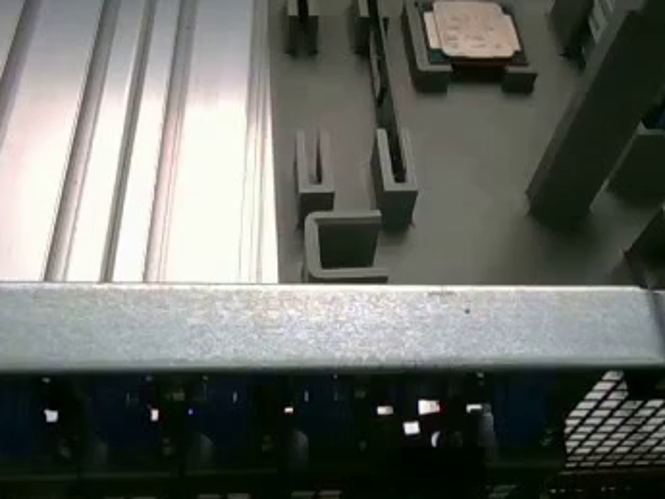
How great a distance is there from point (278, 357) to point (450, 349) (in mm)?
29

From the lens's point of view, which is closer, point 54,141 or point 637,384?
point 637,384

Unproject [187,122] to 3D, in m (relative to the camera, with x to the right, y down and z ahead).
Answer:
(-0.072, -0.064, 0.388)

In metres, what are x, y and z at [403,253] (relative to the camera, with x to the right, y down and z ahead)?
(0.032, 0.002, 0.340)

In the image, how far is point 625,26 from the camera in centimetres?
26.8

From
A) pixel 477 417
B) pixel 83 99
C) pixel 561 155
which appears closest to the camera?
pixel 477 417

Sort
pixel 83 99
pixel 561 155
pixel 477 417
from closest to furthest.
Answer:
pixel 477 417 → pixel 561 155 → pixel 83 99

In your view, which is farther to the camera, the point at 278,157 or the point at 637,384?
the point at 278,157

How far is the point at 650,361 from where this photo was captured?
0.429ft

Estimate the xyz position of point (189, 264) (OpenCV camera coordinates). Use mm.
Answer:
(-62, 7, 339)

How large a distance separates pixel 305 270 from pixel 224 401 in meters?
0.161

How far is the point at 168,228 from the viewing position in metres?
0.349

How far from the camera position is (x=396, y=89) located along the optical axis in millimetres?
393

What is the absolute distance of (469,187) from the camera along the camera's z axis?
1.190 ft

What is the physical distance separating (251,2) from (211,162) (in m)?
0.125

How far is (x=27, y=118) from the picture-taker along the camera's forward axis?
15.03 inches

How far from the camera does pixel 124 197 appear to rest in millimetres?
358

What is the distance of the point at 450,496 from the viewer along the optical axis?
6.63 inches

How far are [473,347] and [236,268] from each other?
220mm

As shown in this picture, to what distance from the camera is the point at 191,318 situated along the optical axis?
0.426ft

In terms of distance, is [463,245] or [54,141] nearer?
[463,245]

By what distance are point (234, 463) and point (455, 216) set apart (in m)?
0.219

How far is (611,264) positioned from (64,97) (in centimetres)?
28.1
